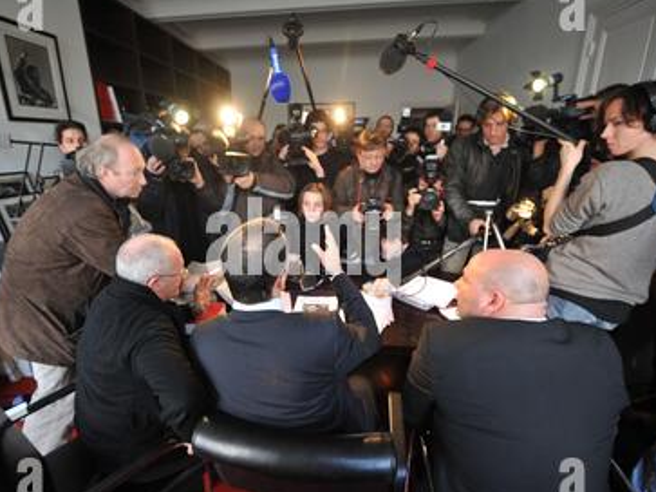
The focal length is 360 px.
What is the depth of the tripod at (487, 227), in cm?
171.5
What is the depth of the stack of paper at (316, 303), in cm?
155.0
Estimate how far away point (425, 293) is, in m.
1.626
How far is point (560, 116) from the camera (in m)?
1.742
